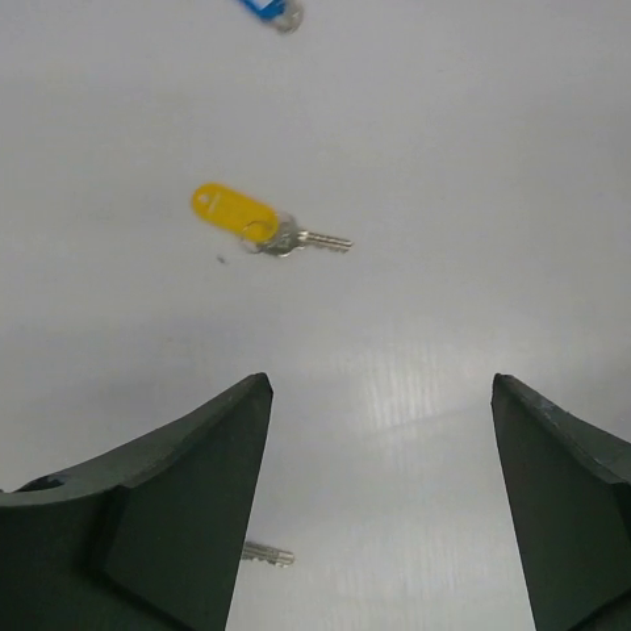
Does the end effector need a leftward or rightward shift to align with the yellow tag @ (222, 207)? For the yellow tag @ (222, 207), it's left.
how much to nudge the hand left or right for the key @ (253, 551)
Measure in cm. About 6.7 centimeters to the left.
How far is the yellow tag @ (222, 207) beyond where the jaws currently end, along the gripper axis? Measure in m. I'd say 0.149 meters.
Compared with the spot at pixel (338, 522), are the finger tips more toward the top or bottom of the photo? The finger tips are nearer the top of the photo than the spot at pixel (338, 522).
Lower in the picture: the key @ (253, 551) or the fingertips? The key @ (253, 551) is lower in the picture.
